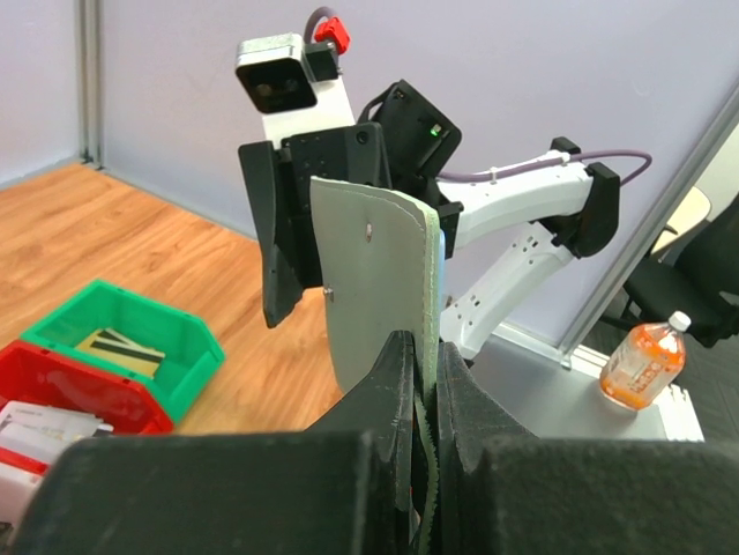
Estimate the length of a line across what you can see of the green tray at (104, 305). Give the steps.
Real span ≈ 18.6 cm
Edges: (65, 303), (207, 382)
Apparent span = √((207 − 65)² + (382 − 303)²) = 162 px
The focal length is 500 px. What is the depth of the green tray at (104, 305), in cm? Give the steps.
Distance = focal length × real span / apparent span = 500 × 18.6 / 162 = 57.4 cm
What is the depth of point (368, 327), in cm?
17.3
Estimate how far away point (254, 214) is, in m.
0.296
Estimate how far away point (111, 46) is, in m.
0.873
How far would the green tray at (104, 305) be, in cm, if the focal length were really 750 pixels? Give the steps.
Distance = focal length × real span / apparent span = 750 × 18.6 / 162 = 86.1 cm
